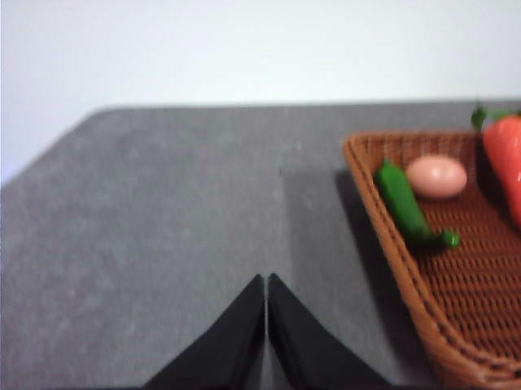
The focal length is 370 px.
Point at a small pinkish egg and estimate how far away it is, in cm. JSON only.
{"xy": [437, 175], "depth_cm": 36.5}
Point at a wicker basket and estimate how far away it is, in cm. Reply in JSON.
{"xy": [383, 220], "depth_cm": 26.9}
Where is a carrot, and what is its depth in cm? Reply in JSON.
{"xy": [505, 158], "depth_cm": 35.3}
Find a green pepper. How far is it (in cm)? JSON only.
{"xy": [404, 204], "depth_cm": 33.2}
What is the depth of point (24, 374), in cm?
23.7
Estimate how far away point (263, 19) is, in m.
0.638
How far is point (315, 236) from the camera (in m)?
0.356
